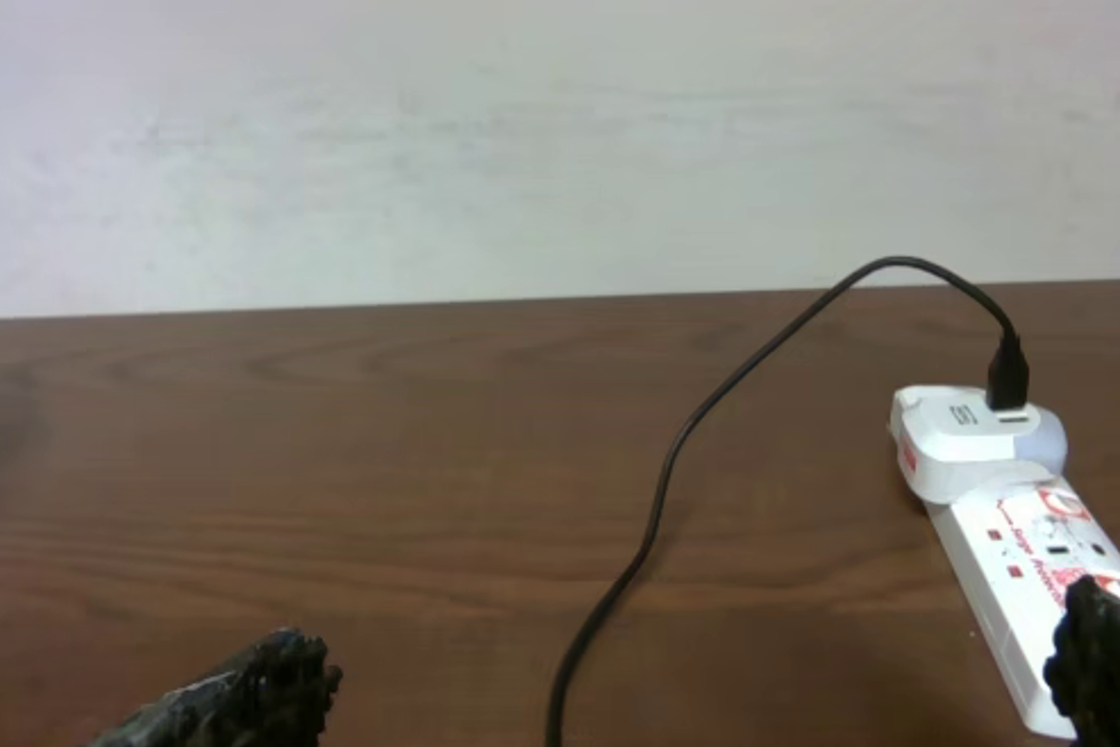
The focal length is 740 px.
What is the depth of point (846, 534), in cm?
35.8
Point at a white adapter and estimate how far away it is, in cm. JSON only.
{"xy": [982, 457], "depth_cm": 32.4}
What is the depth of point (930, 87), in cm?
53.7
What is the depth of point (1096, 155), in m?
0.56
